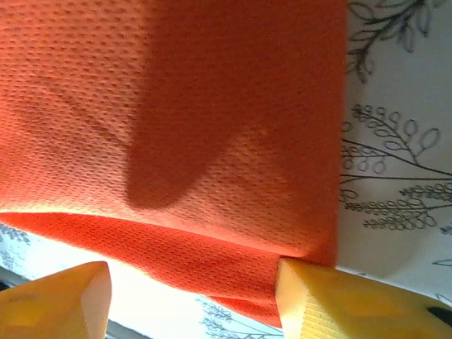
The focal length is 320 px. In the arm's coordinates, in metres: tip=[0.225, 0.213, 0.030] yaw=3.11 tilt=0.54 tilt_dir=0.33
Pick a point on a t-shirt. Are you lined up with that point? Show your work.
T-shirt: pixel (130, 78)
Where the gripper would land: (215, 240)
Error right in the image: about -0.019 m
Error up in the image: about 0.054 m
Image right, in the arm's axes = (cos(yaw), sin(yaw)) = (cos(3.11), sin(3.11)) = (-1.000, 0.032)
Image up, in the arm's axes = (-sin(yaw), cos(yaw)) = (-0.032, -1.000)
Move = error right * image right + error up * image up = -0.019 * (-1.000, 0.032) + 0.054 * (-0.032, -1.000) = (0.017, -0.055) m
Target = tip + move = (0.225, 0.213) + (0.017, -0.055) = (0.242, 0.158) m
Length of the move = sqrt(0.017^2 + (-0.055)^2) = 0.058 m
Lined up (within 0.02 m)? 0.058 >= 0.02, so no
